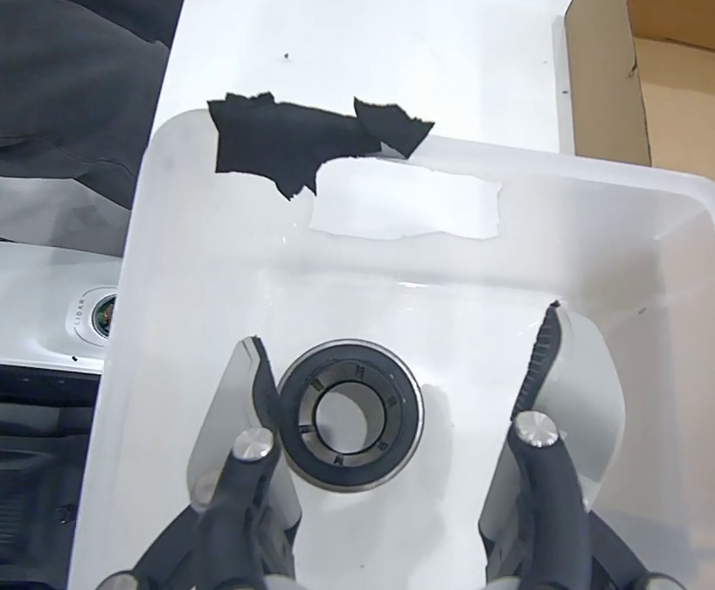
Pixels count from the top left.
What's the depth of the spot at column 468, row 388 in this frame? The camera is 21.0cm from the spot at column 468, row 388.
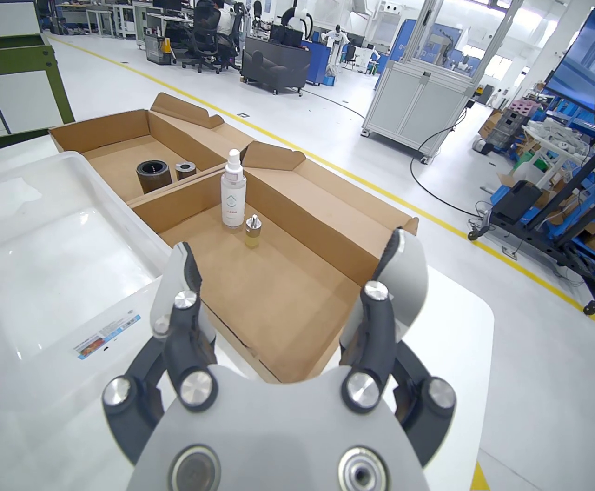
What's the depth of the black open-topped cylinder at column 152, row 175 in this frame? The camera is 36.3cm from the black open-topped cylinder at column 152, row 175.
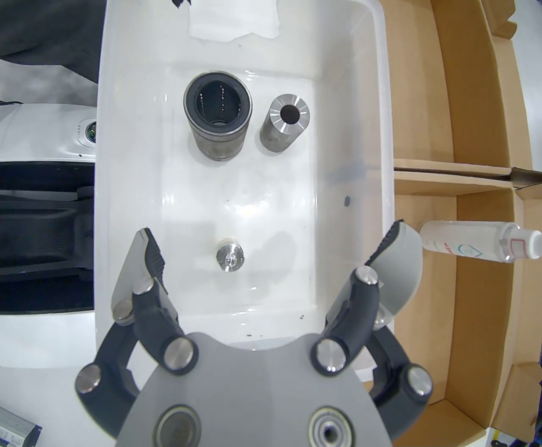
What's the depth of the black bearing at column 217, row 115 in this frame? The camera is 18.7cm from the black bearing at column 217, row 115.
